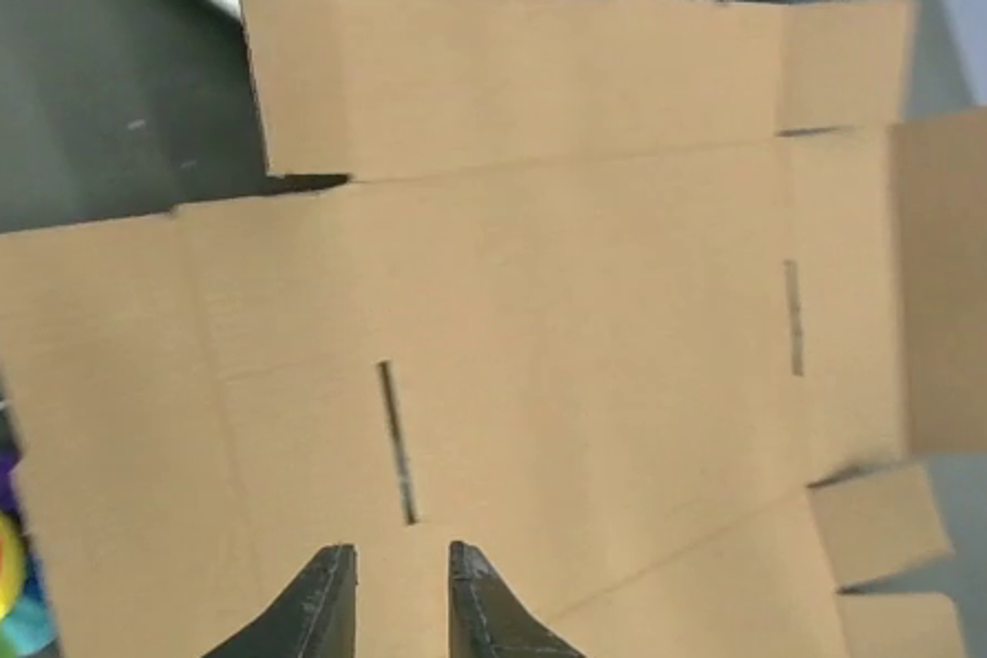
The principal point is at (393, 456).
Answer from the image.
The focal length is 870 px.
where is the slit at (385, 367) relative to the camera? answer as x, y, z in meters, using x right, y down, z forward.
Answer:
(-0.003, -0.030, 0.294)
